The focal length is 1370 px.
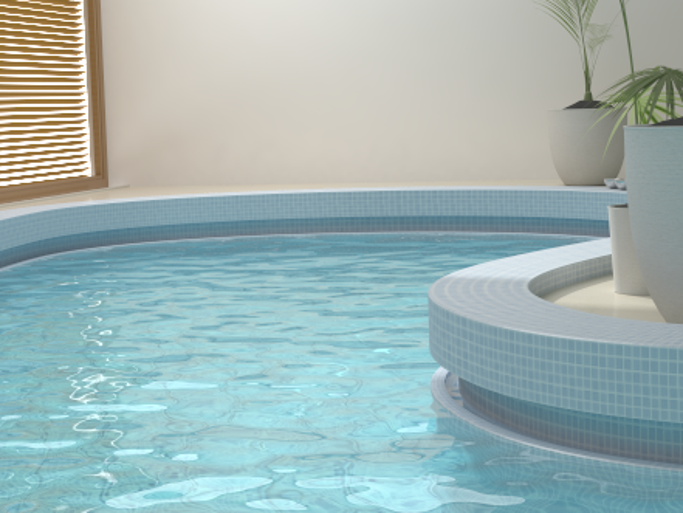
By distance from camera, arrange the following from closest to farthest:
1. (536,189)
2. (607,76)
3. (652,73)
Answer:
(652,73), (536,189), (607,76)

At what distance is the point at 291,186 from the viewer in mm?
12913

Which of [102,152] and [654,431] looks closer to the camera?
[654,431]

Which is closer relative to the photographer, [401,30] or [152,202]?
[152,202]

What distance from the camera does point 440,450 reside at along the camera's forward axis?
158 inches

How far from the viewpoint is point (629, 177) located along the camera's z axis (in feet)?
14.2

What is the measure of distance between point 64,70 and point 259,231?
3.64m

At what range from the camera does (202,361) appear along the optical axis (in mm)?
5483

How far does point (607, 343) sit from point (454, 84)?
9.25 metres

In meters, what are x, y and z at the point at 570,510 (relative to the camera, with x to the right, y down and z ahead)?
(0.55, 0.61, 3.40)

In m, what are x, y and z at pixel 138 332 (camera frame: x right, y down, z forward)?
(-0.93, 0.35, 6.25)

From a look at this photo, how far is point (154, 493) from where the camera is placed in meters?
3.62

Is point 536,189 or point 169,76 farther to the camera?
point 169,76

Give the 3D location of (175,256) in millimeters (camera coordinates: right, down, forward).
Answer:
(-1150, -1, 9477)

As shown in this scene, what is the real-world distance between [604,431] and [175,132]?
33.2 ft

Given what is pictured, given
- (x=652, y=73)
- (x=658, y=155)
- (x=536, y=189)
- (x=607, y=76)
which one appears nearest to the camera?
(x=658, y=155)

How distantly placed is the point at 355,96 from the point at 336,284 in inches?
221

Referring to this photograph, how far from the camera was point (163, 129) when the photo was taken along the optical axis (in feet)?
44.7

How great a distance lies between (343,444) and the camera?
4.10 metres

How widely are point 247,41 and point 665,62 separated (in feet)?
12.9

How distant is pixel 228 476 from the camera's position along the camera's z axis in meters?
3.77

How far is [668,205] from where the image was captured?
13.6 ft

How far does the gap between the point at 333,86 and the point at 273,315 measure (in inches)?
266
